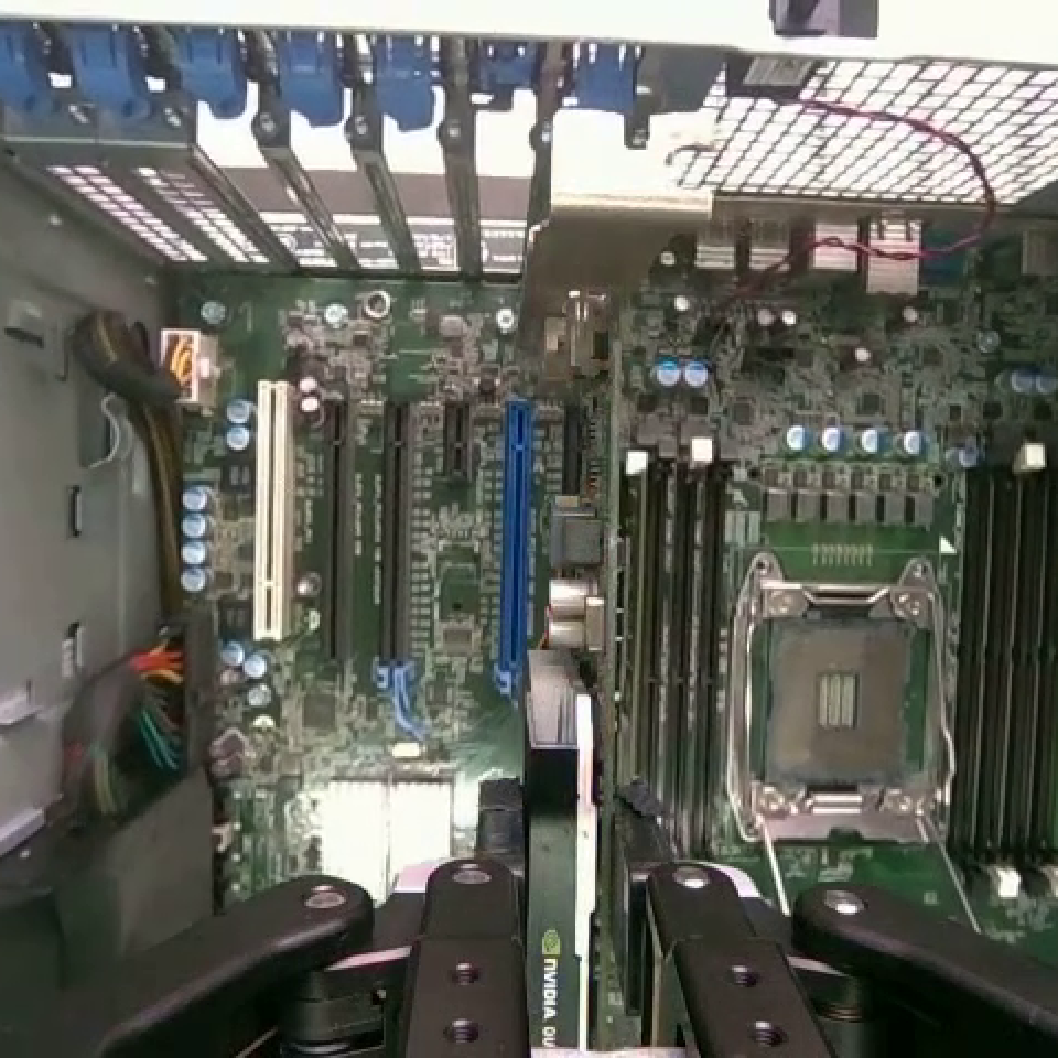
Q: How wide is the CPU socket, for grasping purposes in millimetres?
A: 77 mm
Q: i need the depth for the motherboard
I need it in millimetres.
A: 302 mm
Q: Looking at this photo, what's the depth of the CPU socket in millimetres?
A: 306 mm
